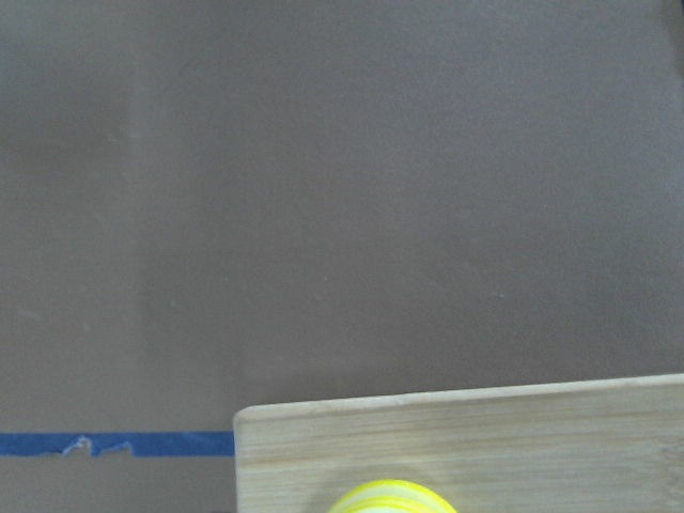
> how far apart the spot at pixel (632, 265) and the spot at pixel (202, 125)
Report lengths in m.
0.196 metres
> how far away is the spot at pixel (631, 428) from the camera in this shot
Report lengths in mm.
172 millimetres
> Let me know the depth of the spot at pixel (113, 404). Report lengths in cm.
21.7 centimetres
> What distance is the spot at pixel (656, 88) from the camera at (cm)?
20.6 centimetres
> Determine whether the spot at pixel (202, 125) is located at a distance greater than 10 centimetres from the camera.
yes
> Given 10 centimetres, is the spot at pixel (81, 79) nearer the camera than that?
no
